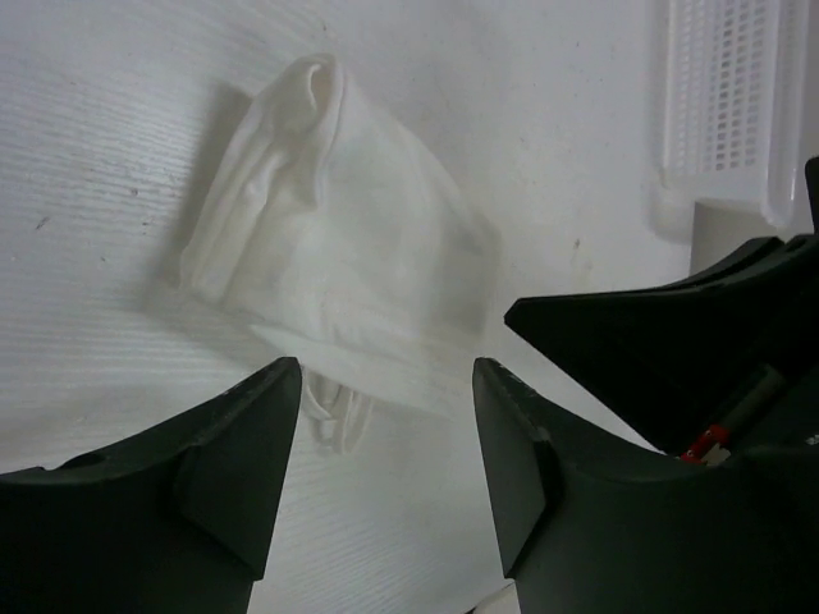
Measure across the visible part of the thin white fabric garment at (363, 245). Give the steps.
True size ≈ 11.1 cm
Opposite edges: (268, 340), (442, 168)
Size in pixels = √((442 − 268)² + (340 − 168)²) = 245 px
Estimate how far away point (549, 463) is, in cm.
7.6
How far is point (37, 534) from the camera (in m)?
0.049
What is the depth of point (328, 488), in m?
0.237
